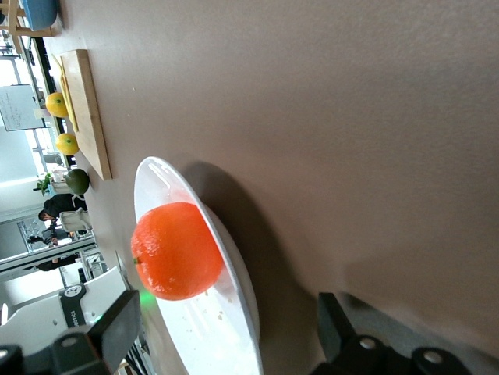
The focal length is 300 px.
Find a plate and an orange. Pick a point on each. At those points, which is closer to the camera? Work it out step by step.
Plate: at (214, 326), depth ≈ 28.5 cm
Orange: at (177, 258), depth ≈ 20.1 cm
Depths: 20.1 < 28.5
Closer: orange
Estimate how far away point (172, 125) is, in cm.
26.9
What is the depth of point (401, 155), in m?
0.10
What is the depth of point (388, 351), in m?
0.10
